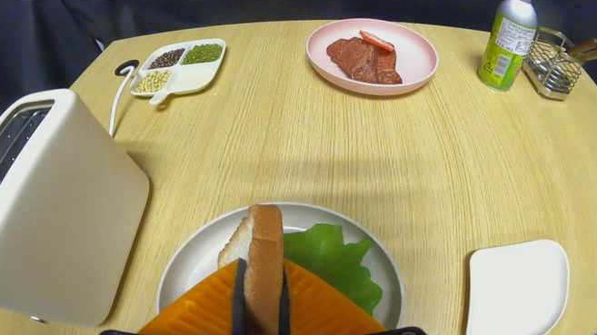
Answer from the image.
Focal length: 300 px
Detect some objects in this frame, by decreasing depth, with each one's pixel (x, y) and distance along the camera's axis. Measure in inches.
white divided dish: [191, 78]; 17.8 in
pink plate: [418, 61]; 16.3 in
red meat slice: [362, 61]; 15.5 in

